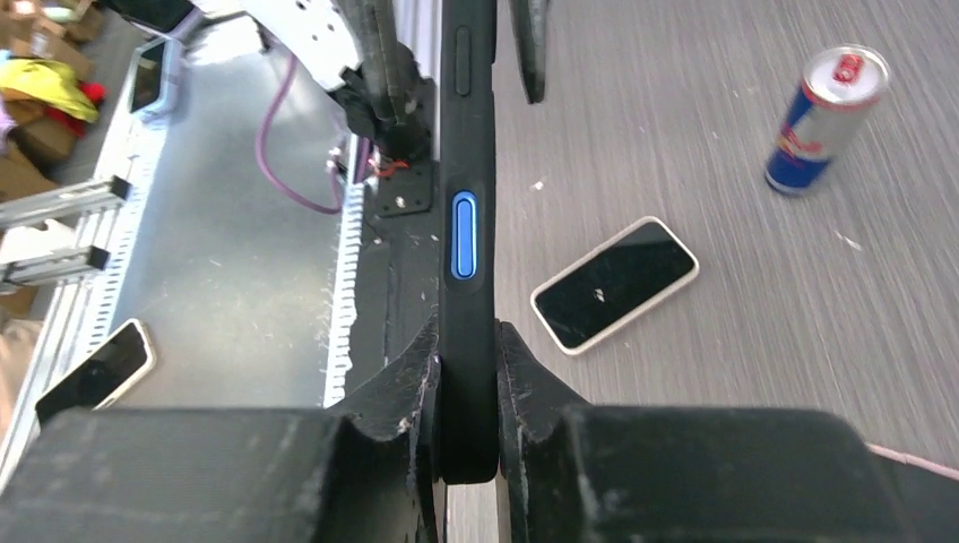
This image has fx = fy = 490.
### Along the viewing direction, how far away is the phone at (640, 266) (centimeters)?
46.4

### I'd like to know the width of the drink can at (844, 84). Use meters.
0.054

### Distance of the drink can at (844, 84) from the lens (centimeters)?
34.7

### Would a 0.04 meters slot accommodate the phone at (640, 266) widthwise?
No.

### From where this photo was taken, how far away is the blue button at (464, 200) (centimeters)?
10.8

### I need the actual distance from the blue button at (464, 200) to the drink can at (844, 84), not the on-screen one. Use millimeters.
376

